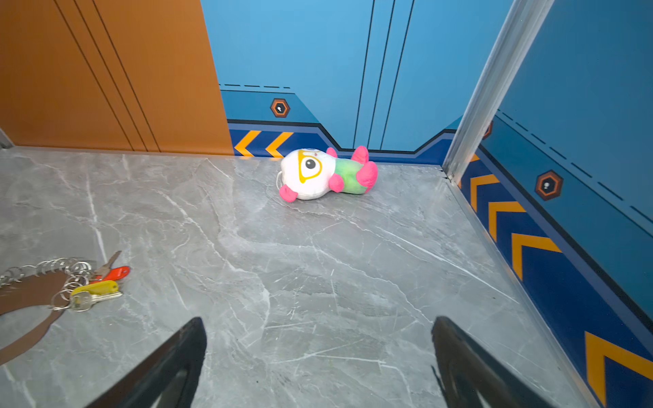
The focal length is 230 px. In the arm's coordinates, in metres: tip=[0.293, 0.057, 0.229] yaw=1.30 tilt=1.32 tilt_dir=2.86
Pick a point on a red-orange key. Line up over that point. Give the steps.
Red-orange key: pixel (119, 272)
Where the gripper would land: below the image
Offset right in the image ≈ -0.293 m
Offset up in the image ≈ 0.156 m
Image right, in the arm's axes = (cos(yaw), sin(yaw)) = (cos(1.30), sin(1.30)) = (0.267, 0.964)
Image up, in the arm's axes = (-sin(yaw), cos(yaw)) = (-0.964, 0.267)
Move = offset right × image right + offset up × image up = -0.293 × (0.267, 0.964) + 0.156 × (-0.964, 0.267) = (-0.229, -0.241) m
Goal = tip + move = (0.293, 0.057) + (-0.229, -0.241) = (0.064, -0.184) m
Distance to move = √((-0.229)² + (-0.241)²) = 0.332 m
Lined up before moving (within 0.02 m)? 0.332 ≥ 0.02, so no
